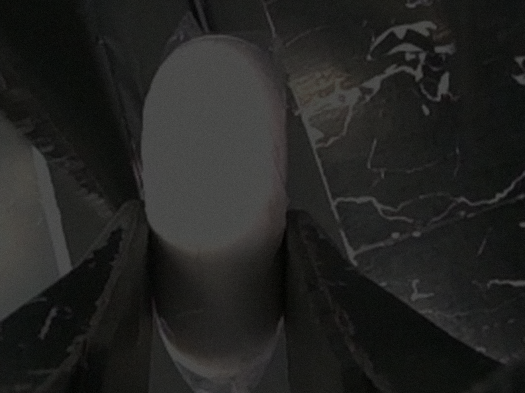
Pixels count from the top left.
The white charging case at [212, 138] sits 119 millimeters from the camera.
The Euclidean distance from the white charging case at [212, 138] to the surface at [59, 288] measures 34 millimeters.
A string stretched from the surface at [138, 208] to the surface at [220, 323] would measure 24 millimeters.
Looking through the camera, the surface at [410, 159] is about 408 millimeters away.
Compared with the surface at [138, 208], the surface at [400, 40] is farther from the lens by 282 millimeters.
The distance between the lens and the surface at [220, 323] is 132 millimeters.
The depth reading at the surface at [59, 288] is 98 millimeters.
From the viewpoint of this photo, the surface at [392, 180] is 411 millimeters away.
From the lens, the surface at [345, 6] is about 427 millimeters away.
